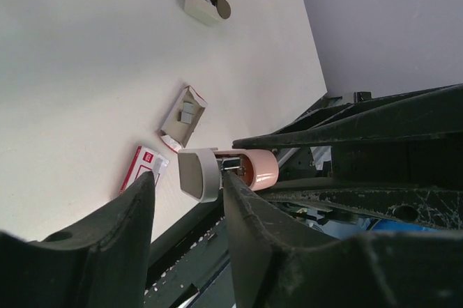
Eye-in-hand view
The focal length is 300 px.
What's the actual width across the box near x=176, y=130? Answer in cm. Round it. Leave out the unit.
4

